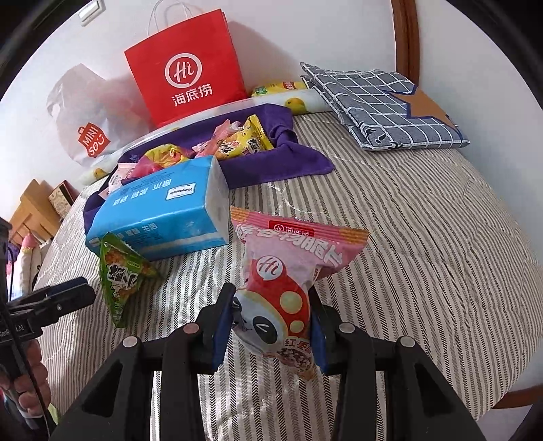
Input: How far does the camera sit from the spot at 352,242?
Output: 101mm
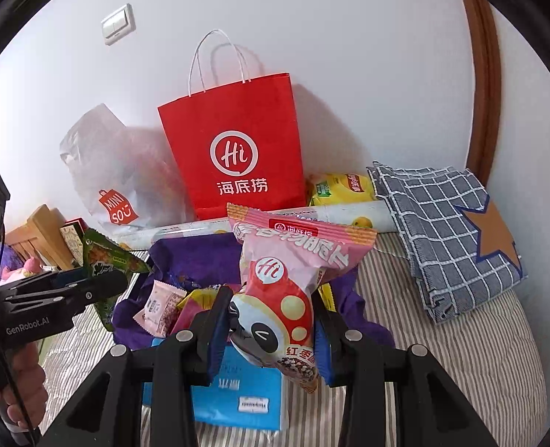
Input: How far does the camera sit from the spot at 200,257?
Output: 392mm
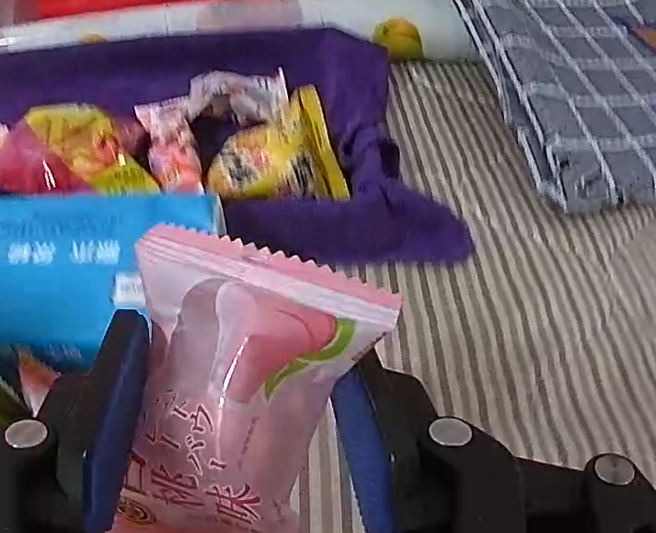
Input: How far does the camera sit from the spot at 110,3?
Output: 432mm
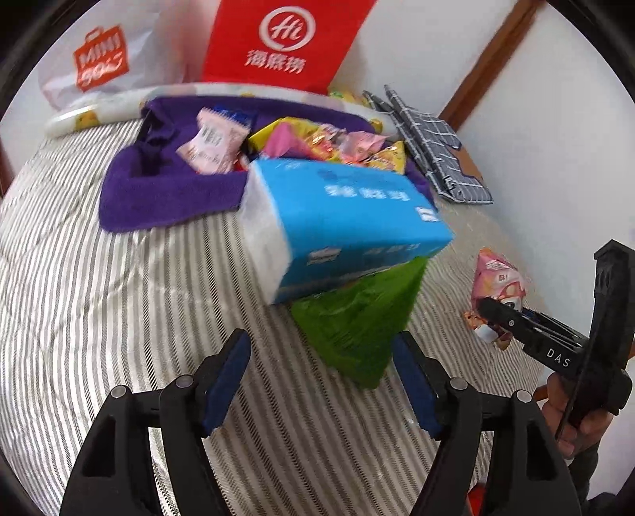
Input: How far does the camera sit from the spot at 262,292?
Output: 158mm
